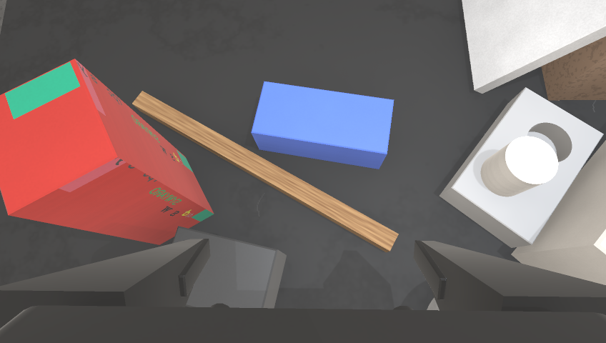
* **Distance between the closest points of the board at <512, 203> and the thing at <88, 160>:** 13.3cm
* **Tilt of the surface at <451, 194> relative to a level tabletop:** 90 degrees
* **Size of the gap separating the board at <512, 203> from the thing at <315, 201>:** 3.6cm
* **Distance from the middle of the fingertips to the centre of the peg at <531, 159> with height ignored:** 10.9cm
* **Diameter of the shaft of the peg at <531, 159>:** 2.3cm
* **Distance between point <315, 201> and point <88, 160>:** 11.6cm
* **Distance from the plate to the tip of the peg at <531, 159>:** 2.6cm
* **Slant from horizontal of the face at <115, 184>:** 90 degrees
